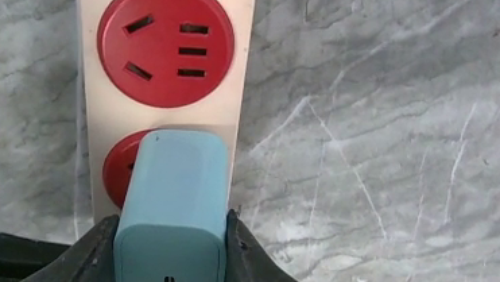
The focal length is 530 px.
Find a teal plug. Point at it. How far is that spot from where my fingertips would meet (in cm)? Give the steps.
Where the fingertips would meet: pixel (170, 232), depth ~ 14.9 cm
Teal plug: pixel (169, 243), depth ~ 12.6 cm
Ahead = object depth - fingertip depth = 12.6 - 14.9 = -2.3 cm
Right of the fingertips ~ 0.1 cm
Down from the fingertips ~ 0.0 cm
Distance = sqrt(ahead**2 + right**2 + down**2) = sqrt((-2.3)**2 + 0.1**2 + 0.0**2) = 2.3 cm
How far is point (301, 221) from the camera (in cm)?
21.6
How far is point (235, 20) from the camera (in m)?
0.141
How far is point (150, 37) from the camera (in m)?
0.143
